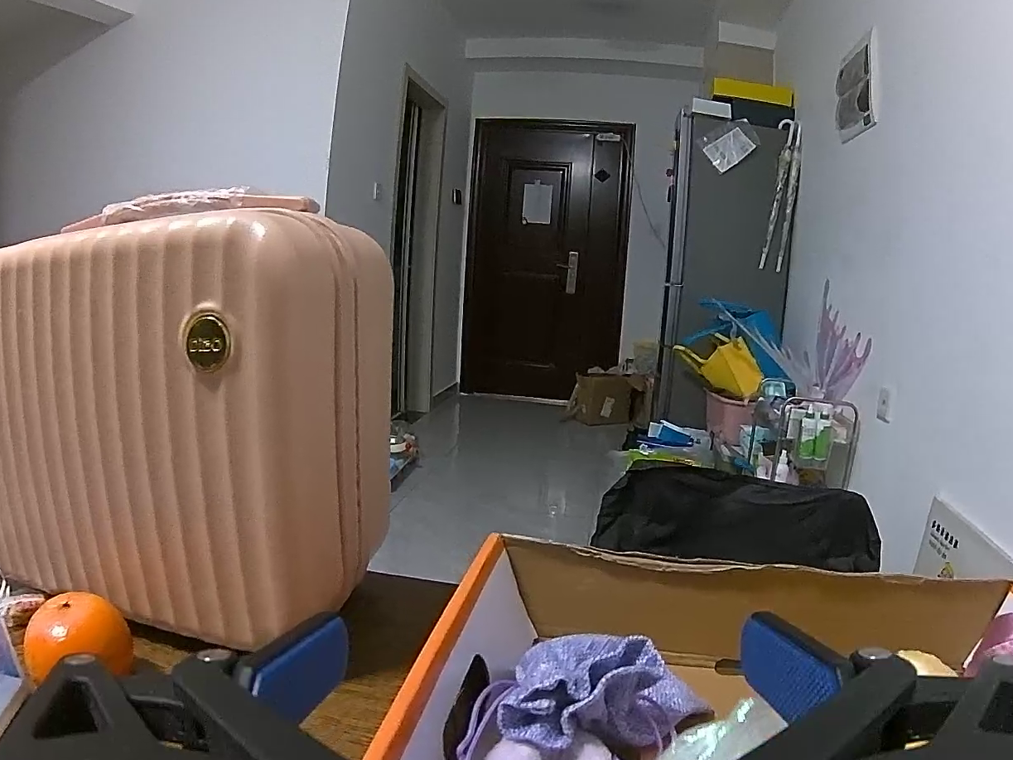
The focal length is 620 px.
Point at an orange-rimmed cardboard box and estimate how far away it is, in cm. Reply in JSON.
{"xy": [426, 683], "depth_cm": 20.7}
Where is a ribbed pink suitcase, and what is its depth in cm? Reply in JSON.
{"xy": [169, 426], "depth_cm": 25.7}
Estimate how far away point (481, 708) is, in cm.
24.7
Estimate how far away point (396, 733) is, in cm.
17.7
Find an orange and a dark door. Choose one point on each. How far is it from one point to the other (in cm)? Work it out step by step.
Orange: at (79, 633), depth: about 23.1 cm
Dark door: at (550, 260), depth: about 437.8 cm
Gap across the image: about 160.6 cm
Depth gap = 437.8 - 23.1 = 414.7 cm
Straight-line distance = sqrt(gap across the image^2 + depth gap^2) = sqrt(160.6^2 + 414.7^2) = 444.7 cm
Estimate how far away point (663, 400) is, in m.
2.912
